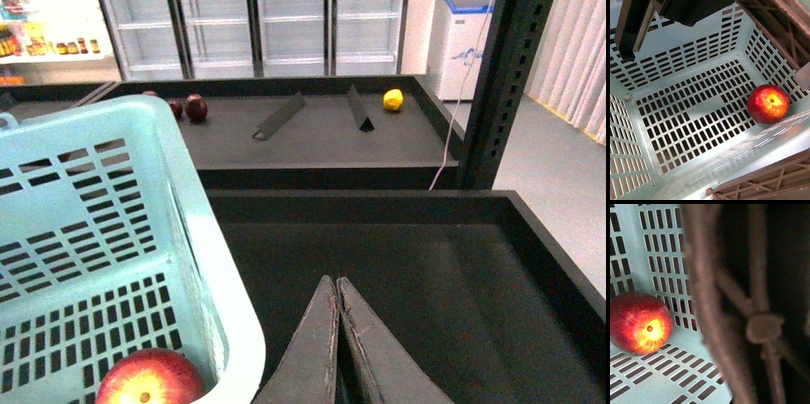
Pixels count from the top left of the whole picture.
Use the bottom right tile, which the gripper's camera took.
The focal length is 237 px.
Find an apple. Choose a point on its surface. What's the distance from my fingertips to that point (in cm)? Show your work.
Where the fingertips would meet: at (762, 374), depth: about 10.2 cm
Apple: at (637, 322), depth: about 27.2 cm
Ahead = object depth - fingertip depth = 27.2 - 10.2 = 17.0 cm
Right of the fingertips: about -13.0 cm
Down from the fingertips: about -2.4 cm
Straight-line distance = sqrt(ahead^2 + right^2 + down^2) = sqrt(17.0^2 + (-13.0)^2 + (-2.4)^2) = 21.5 cm
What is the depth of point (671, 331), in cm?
30.9
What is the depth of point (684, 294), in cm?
30.3
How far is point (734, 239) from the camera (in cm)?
6.6
